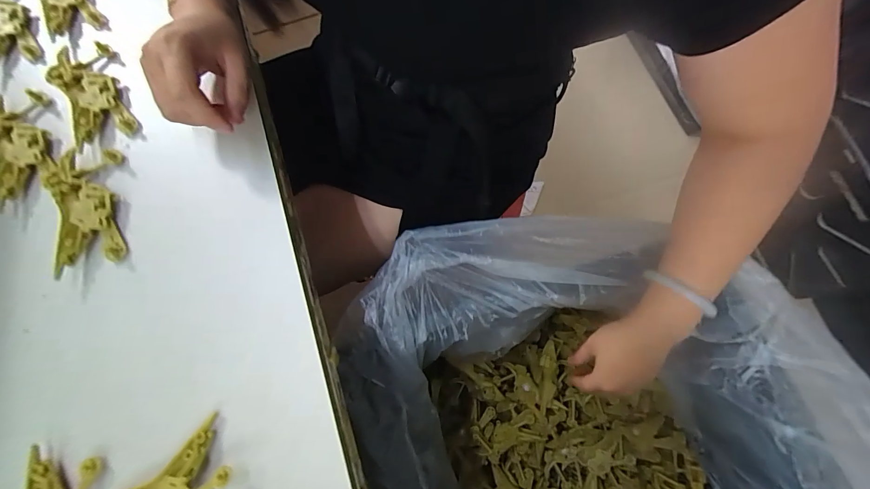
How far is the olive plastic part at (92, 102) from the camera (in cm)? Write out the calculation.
Edge pixels: (64, 47), (95, 140)
Physical size ≈ 8.7 cm
Size in the image = √((95 − 64)² + (140 − 47)²) = 98 px
Focal length ≈ 370 px
Depth = focal length × physical size / size in the image = 370 × 8.7 / 98 = 32.8 cm
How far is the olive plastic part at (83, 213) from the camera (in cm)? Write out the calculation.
Edge pixels: (73, 148), (73, 265)
Physical size ≈ 9.8 cm
Size in the image = 265 − 148 = 117 px
Depth = focal length × physical size / size in the image = 370 × 9.8 / 117 = 31.0 cm
